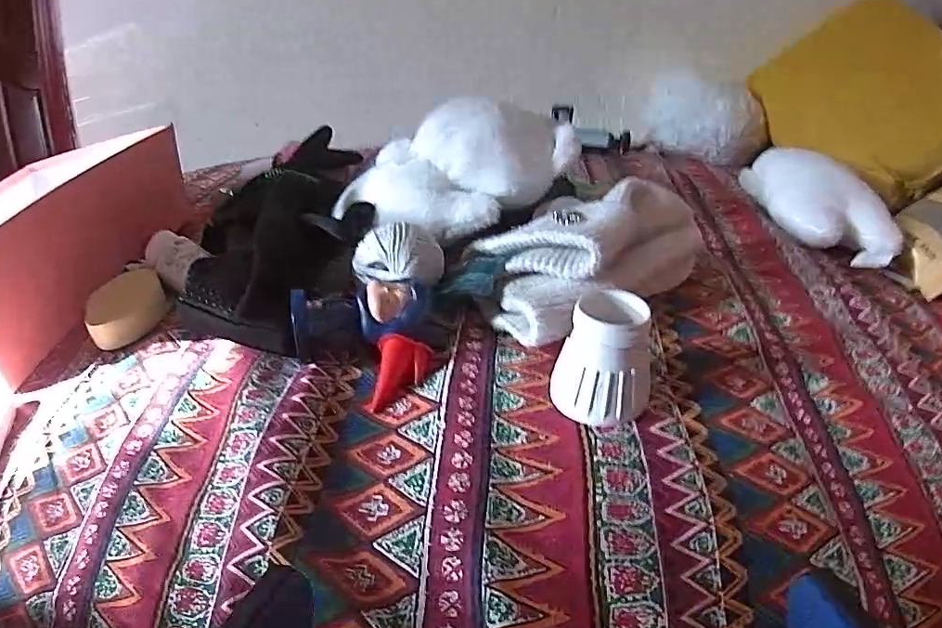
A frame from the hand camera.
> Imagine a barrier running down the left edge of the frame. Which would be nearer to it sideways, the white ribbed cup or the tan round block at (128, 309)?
the tan round block
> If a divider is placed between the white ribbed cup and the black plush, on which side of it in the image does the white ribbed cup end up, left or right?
right
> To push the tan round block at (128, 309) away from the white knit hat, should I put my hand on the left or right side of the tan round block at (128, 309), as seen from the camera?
right
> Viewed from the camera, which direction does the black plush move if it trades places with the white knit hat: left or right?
right
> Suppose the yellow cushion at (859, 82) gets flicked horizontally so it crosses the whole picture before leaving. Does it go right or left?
left
